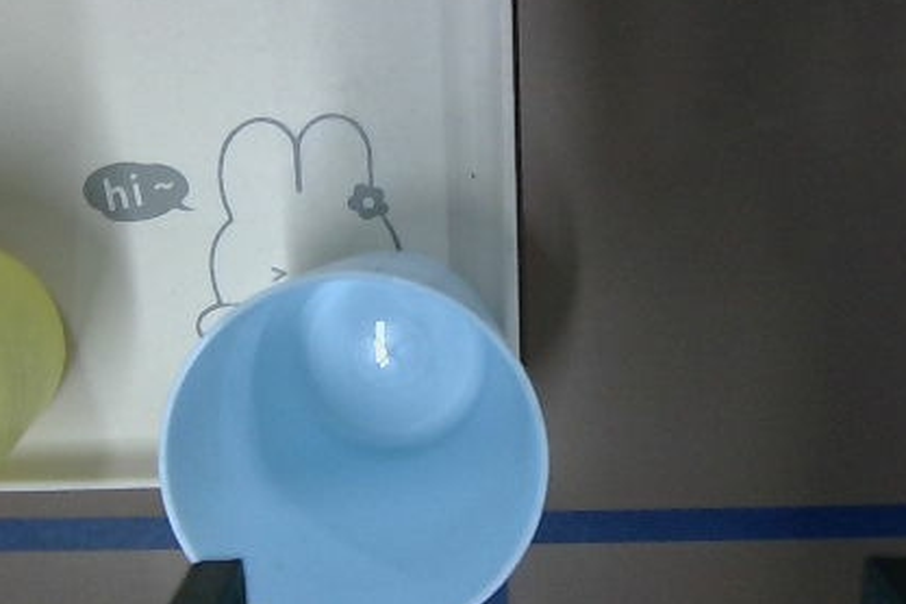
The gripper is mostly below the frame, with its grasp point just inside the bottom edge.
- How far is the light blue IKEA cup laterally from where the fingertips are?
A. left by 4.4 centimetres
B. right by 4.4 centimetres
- A.
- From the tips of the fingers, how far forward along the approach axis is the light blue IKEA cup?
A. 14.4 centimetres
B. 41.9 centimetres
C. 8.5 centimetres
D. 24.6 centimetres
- C.
